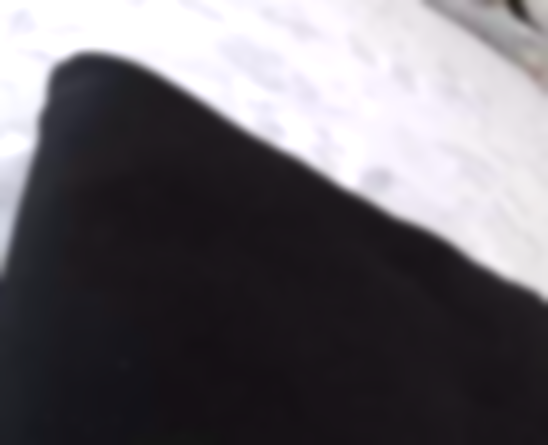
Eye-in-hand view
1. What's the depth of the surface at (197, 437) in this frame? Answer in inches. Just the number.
5.7
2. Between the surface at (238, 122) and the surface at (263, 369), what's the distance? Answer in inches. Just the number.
8.8
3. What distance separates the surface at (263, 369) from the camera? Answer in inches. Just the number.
6.8
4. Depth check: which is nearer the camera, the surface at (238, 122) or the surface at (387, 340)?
surface at (387, 340)
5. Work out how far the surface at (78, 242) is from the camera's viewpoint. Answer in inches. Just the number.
6.5
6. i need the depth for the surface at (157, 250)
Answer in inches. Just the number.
7.0
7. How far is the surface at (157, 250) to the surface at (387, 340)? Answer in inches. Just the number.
4.2
